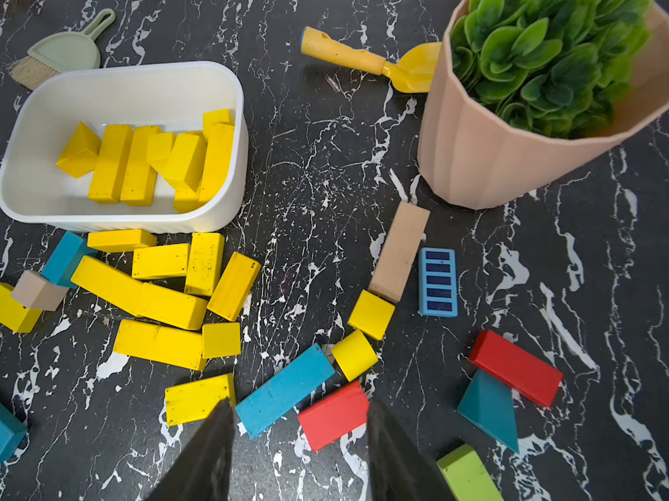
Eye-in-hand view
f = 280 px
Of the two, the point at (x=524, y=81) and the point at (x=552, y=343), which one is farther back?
point at (x=552, y=343)
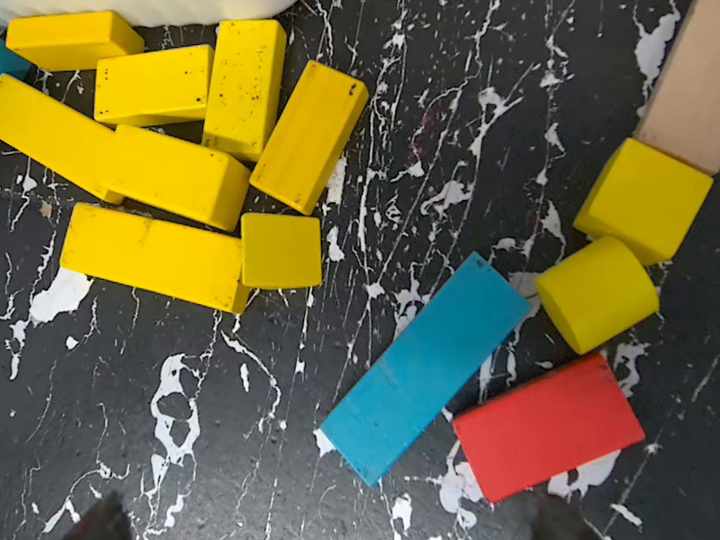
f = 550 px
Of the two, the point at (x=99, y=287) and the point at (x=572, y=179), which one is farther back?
point at (x=99, y=287)
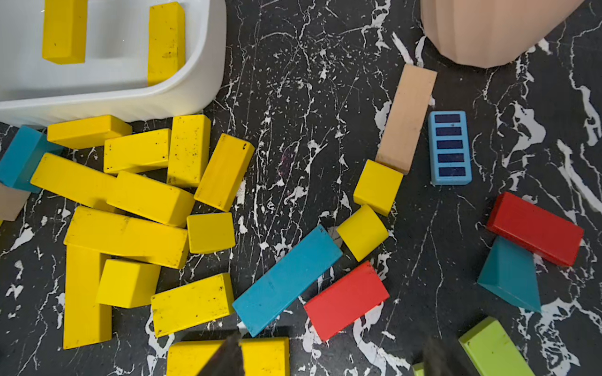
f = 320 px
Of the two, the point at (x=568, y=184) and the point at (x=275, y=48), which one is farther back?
point at (x=275, y=48)
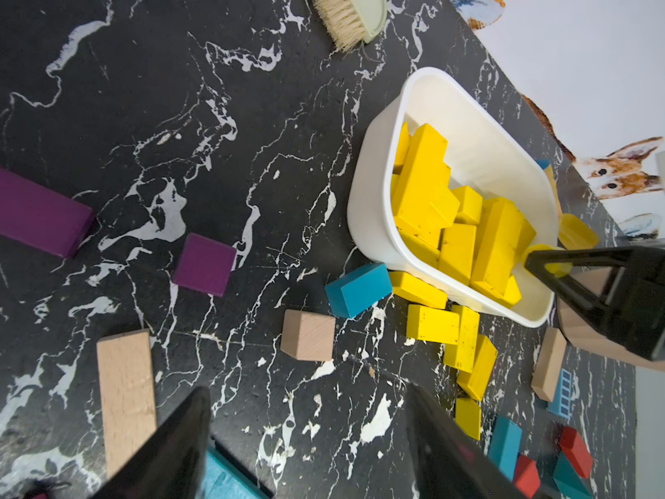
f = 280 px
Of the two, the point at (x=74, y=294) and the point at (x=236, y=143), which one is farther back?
point at (x=236, y=143)
